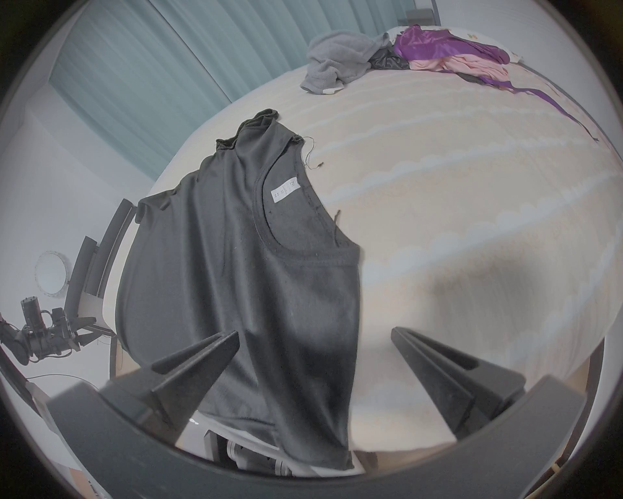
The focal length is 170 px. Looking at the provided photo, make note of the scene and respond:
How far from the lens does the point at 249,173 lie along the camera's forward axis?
0.695ft

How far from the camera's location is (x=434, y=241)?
9.4cm

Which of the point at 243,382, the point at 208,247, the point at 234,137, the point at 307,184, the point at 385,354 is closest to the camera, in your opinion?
the point at 385,354

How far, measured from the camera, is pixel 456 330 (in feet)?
0.227

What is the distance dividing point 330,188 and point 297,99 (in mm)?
333

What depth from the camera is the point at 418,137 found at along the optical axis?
0.135 m

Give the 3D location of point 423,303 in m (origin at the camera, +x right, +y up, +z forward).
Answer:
(0.065, -0.031, 0.083)

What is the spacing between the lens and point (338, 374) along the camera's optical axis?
8.2 cm

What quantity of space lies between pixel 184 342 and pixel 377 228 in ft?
0.715

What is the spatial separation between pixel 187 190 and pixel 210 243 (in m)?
0.221

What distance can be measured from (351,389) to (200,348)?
3.28 inches

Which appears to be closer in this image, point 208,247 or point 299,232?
point 299,232

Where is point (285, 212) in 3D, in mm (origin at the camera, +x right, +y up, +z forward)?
(-24, 36, 157)

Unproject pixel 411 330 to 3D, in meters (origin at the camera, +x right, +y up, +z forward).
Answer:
(0.056, -0.045, 0.079)

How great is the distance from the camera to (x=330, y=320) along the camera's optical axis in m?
0.100

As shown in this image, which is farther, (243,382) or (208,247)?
(208,247)

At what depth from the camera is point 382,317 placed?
9.0 cm

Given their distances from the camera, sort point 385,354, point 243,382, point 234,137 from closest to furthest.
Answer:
point 385,354
point 243,382
point 234,137

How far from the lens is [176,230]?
248 mm

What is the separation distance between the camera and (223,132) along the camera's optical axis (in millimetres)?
434

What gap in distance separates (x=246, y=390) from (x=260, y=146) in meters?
0.308

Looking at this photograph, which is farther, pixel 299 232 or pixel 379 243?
pixel 299 232

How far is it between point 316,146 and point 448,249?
179 millimetres
